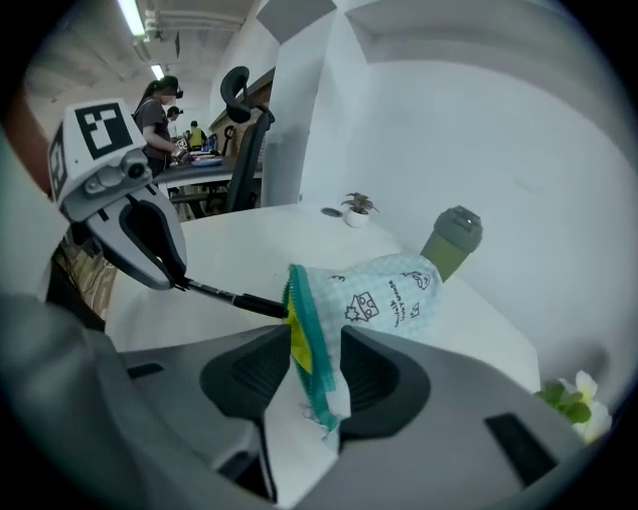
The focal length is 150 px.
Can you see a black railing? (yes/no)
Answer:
no
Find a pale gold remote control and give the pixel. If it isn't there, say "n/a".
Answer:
n/a
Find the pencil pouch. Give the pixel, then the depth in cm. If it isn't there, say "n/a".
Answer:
<385, 295>, 13cm
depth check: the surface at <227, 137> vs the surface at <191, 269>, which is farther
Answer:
The surface at <227, 137> is the more distant one.
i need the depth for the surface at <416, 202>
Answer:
Roughly 42cm.
